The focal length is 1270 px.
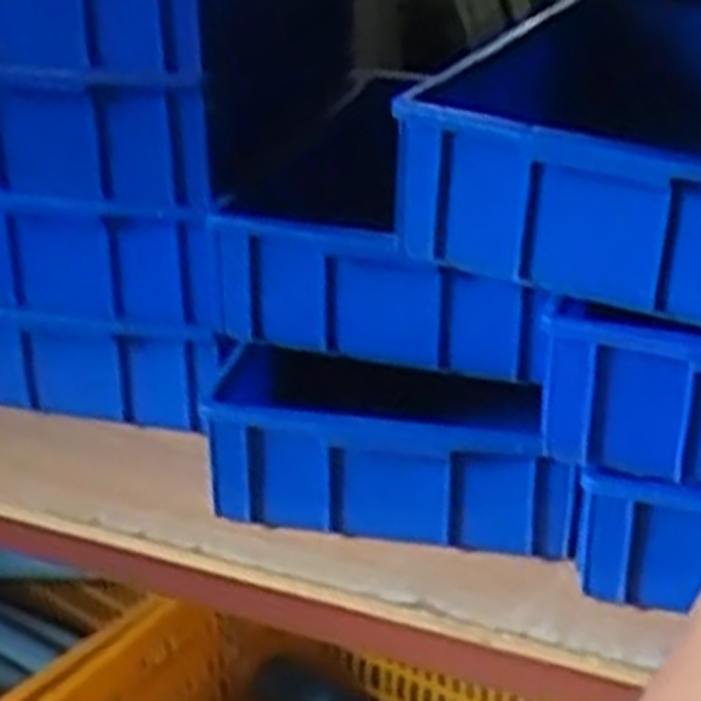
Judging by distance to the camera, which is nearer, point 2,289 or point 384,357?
point 384,357

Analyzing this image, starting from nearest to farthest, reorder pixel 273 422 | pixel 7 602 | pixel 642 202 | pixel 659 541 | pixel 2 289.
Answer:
1. pixel 642 202
2. pixel 659 541
3. pixel 273 422
4. pixel 2 289
5. pixel 7 602

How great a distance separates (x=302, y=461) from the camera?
894 mm

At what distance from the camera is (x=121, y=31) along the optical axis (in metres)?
0.974

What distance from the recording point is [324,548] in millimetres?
912

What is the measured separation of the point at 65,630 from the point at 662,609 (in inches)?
42.33

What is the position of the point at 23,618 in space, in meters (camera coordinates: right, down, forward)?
(-0.432, 0.354, 1.704)

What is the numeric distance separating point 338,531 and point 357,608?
7.5 centimetres

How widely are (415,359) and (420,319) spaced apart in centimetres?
3.6

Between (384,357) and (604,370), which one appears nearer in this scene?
(604,370)

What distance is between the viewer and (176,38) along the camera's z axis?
0.872 m

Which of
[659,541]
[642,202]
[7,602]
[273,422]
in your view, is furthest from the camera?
[7,602]

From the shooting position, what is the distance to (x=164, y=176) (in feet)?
3.075

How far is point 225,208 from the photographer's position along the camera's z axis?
96.1 centimetres

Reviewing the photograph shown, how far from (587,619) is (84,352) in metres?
0.434

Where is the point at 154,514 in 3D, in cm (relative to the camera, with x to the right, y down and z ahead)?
(-14.0, 11.7, 91.6)

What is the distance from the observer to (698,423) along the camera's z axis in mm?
752

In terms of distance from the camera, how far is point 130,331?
38.99 inches

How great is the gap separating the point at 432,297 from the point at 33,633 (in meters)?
1.051

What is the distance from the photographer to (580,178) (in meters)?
0.739

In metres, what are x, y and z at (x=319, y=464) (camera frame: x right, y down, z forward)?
(-0.021, 0.079, 0.887)

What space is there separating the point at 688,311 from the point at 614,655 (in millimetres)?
228

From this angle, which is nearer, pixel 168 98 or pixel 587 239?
pixel 587 239
